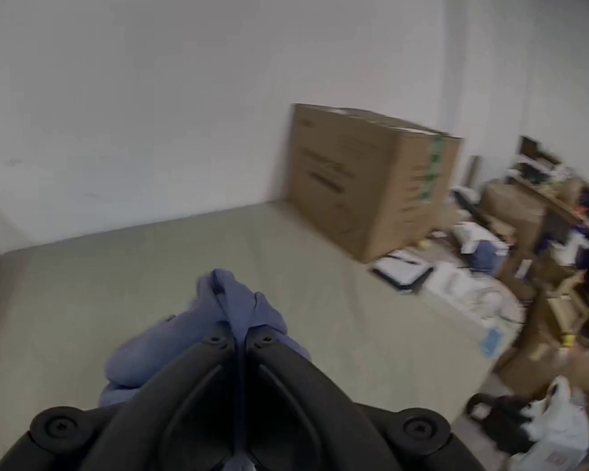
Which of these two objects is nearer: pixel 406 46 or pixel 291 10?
pixel 291 10

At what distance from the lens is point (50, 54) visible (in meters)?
0.441

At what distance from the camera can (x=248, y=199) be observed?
1.264 meters

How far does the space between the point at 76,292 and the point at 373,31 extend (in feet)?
6.140

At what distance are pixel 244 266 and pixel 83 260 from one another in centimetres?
61.7

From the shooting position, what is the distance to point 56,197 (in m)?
0.711

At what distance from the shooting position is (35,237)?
71.2 cm

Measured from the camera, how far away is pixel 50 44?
421 millimetres

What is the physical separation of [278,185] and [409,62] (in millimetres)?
1271

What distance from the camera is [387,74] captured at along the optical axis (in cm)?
134.5

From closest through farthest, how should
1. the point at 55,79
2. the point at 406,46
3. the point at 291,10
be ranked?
the point at 55,79, the point at 291,10, the point at 406,46

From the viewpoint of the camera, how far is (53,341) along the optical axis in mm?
438

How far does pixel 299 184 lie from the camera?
1.218 meters

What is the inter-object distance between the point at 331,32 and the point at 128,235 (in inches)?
53.88

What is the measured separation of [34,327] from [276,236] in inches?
37.01

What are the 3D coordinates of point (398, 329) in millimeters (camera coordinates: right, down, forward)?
(320, 281, 714)

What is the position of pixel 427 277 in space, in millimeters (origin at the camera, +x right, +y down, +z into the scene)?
(512, 164, 905)

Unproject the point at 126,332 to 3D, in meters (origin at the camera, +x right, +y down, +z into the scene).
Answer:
(-0.427, 0.272, 0.544)

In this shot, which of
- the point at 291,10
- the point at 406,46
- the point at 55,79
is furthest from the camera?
the point at 406,46

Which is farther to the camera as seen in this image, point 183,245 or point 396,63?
point 396,63

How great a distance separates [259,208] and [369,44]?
1.140m

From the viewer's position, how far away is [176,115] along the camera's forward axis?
85.5 cm
